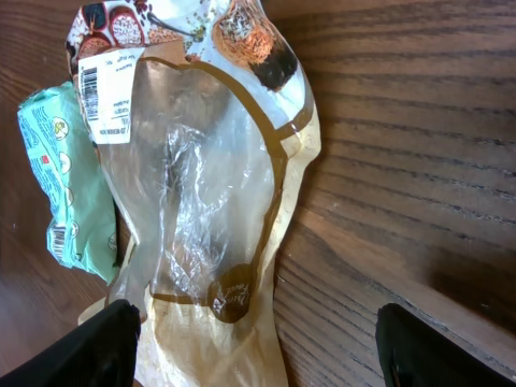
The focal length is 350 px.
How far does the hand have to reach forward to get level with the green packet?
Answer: 4.4 inches.
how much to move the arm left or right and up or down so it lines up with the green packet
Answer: 4.5 inches to the left, 0.2 inches up.
